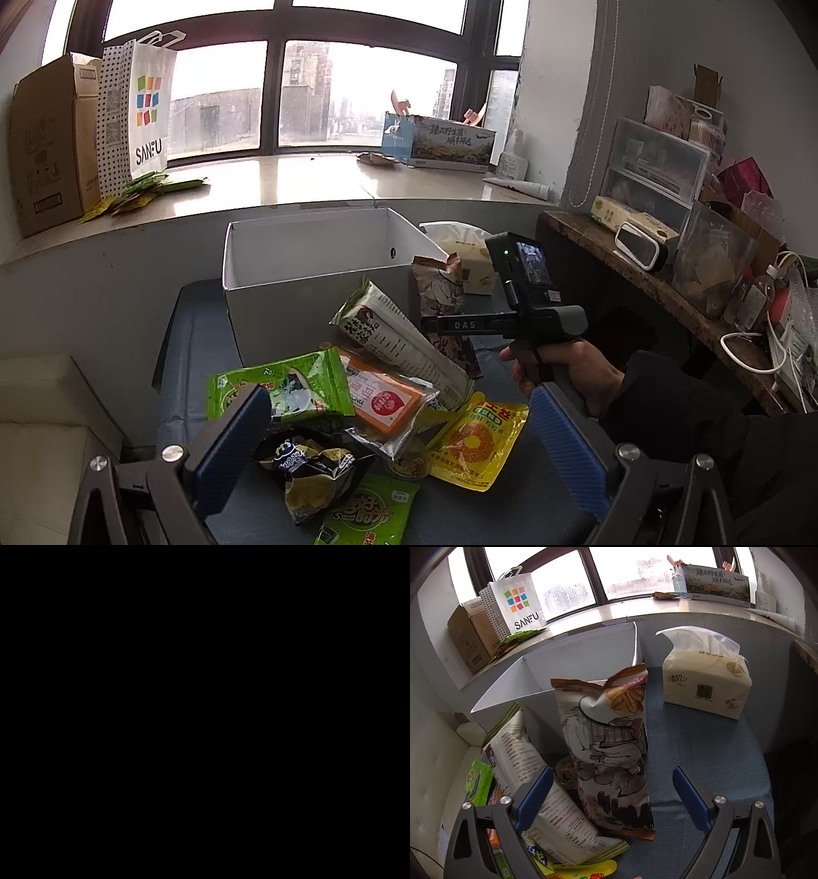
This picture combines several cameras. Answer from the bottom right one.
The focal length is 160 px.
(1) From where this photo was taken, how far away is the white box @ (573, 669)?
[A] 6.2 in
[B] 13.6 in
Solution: [B]
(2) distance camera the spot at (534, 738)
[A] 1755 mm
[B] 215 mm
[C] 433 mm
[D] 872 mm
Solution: [B]
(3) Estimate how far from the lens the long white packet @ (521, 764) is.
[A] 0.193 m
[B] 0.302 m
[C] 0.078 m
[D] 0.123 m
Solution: [D]
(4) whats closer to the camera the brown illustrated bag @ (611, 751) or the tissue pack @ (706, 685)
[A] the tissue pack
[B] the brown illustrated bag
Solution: [B]
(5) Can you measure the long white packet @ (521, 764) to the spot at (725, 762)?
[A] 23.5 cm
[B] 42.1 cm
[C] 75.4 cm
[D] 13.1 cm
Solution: [A]
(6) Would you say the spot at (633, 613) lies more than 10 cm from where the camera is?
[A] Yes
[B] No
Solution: [A]
